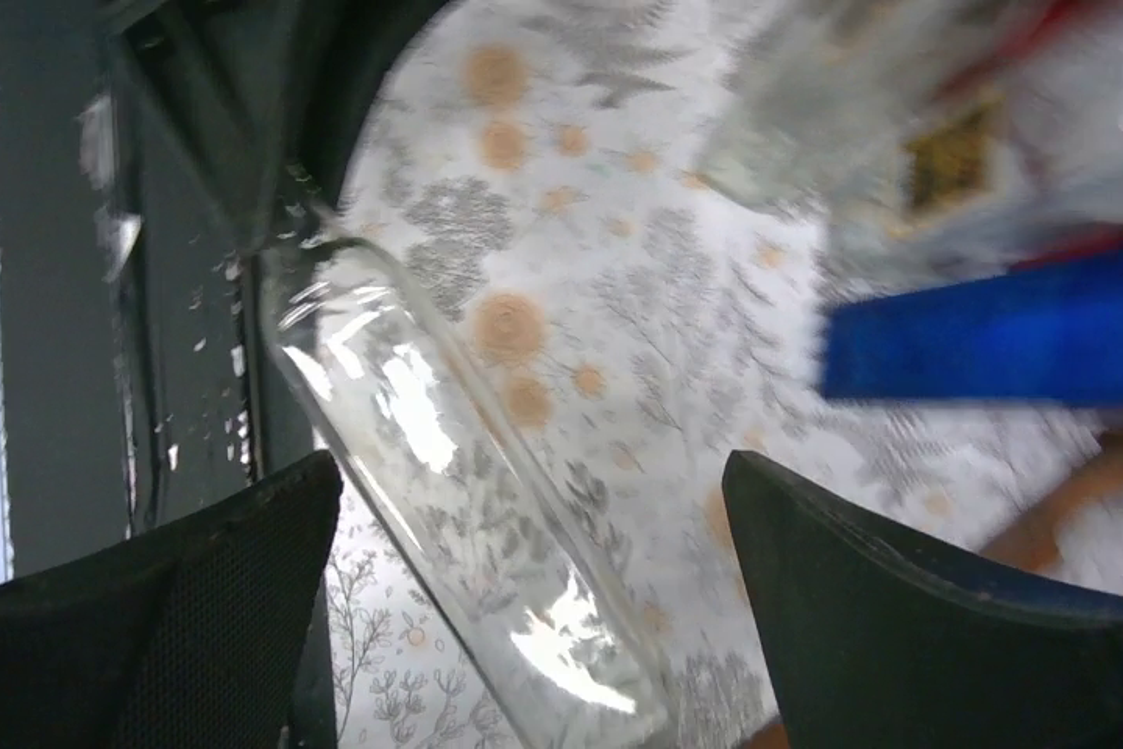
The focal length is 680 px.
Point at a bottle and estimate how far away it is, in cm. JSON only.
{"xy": [515, 576], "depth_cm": 37.0}
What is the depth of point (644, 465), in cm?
38.3
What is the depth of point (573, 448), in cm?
37.9
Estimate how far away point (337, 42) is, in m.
0.240
